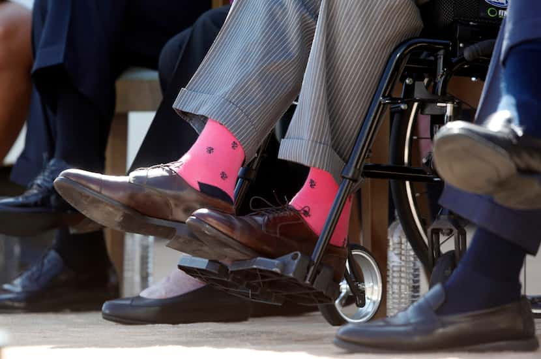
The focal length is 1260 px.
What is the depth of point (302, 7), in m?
2.07
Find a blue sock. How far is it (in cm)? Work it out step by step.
Pixel: (484, 275)
Opposite edges: (444, 314), (513, 244)
Span in pixels = sqrt((513 - 444)**2 + (314 - 244)**2) = 98 px
Actual span ~ 13.7 cm
Depth = focal length * actual span / span in pixels = 1260 * 13.7 / 98 = 176.1 cm
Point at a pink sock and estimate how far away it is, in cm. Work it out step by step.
Pixel: (212, 160)
Opposite edges: (201, 191), (225, 126)
Span in pixels = sqrt((225 - 201)**2 + (191 - 126)**2) = 69 px
Actual span ~ 11.0 cm
Depth = focal length * actual span / span in pixels = 1260 * 11.0 / 69 = 200.9 cm
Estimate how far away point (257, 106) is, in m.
2.04
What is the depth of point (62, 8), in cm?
289.0
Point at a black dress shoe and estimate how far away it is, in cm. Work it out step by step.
Pixel: (444, 329)
Opposite edges: (336, 335), (534, 325)
Span in pixels = sqrt((534 - 336)**2 + (335 - 325)**2) = 198 px
Actual span ~ 27.2 cm
Depth = focal length * actual span / span in pixels = 1260 * 27.2 / 198 = 173.1 cm
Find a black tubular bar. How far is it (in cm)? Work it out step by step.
Pixel: (369, 138)
Opposite edges: (306, 279), (416, 38)
Span in pixels = sqrt((416 - 306)**2 + (279 - 38)**2) = 265 px
Actual span ~ 41.5 cm
Depth = focal length * actual span / span in pixels = 1260 * 41.5 / 265 = 197.3 cm
